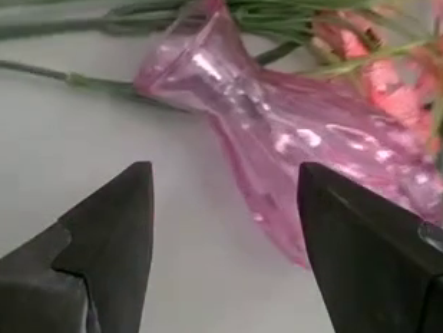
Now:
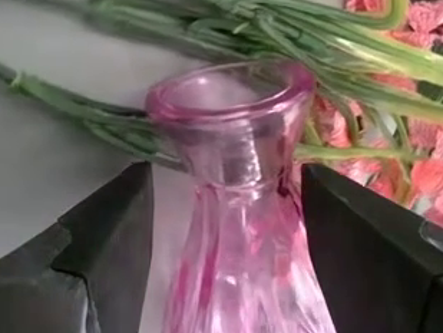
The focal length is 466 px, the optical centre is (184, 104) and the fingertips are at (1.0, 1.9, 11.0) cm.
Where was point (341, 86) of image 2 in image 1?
[333, 2]
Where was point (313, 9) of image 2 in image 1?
out of view
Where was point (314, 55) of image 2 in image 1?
out of view
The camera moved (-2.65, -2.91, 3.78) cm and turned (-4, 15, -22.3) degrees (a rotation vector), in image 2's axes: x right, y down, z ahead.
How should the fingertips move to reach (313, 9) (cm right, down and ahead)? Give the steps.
In image 1: out of view, so can't triangulate
Depth by eye ~ 11.9 cm
Right of the camera = (x - centre x) * depth / focal length = (313 - 184) * 11.9 / 466 = 3.3 cm
Down from the camera = (y - centre y) * depth / focal length = (9 - 104) * 11.9 / 466 = -2.4 cm
Offset = (right, down, depth) - fingertips = (3.3, -2.4, 11.9) - (1.0, 1.9, 11.0) = (2.3, -4.3, 0.9) cm
If I closed now, would that point be between the fingertips? no
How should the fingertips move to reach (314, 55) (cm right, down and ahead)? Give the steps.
In image 1: out of view, so can't triangulate
Depth by eye ~ 12.5 cm
Right of the camera = (x - centre x) * depth / focal length = (314 - 184) * 12.5 / 466 = 3.5 cm
Down from the camera = (y - centre y) * depth / focal length = (55 - 104) * 12.5 / 466 = -1.3 cm
Offset = (right, down, depth) - fingertips = (3.5, -1.3, 12.5) - (1.0, 1.9, 11.0) = (2.5, -3.2, 1.5) cm
If I closed now, would that point be between the fingertips? no
